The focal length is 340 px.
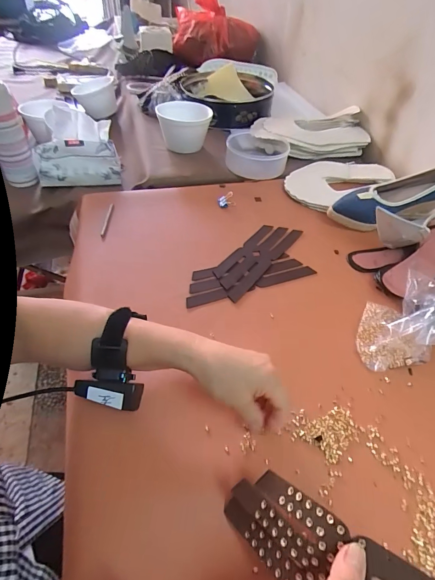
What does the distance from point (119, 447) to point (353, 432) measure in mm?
266

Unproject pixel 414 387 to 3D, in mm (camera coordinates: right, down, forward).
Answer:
(248, 123, 432)

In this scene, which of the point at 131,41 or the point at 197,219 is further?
the point at 131,41

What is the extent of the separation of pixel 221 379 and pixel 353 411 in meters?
0.18

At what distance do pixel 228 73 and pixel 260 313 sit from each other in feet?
2.59

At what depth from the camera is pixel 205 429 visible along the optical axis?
38.3cm

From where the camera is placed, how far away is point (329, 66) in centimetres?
125.5

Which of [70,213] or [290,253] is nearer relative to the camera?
[290,253]

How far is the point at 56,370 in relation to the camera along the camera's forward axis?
1.21m

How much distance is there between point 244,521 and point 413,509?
0.570ft

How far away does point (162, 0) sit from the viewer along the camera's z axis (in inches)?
58.91

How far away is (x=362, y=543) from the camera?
24.1 centimetres

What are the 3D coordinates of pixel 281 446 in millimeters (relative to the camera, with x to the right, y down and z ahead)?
(70, 171, 376)

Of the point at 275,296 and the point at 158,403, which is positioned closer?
the point at 158,403

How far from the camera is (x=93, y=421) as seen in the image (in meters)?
0.41

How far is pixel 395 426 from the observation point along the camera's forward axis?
39.6cm

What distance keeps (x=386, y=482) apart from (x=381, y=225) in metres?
0.36

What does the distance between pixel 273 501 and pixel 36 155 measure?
2.547 feet

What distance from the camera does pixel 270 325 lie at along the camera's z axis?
0.49 meters

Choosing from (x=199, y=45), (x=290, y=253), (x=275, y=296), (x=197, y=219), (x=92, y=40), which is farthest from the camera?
(x=92, y=40)

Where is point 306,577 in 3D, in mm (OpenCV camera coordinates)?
(66, 214, 255)

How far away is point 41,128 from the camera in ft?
2.94

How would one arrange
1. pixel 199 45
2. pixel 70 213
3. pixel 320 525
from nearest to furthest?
pixel 320 525 < pixel 70 213 < pixel 199 45
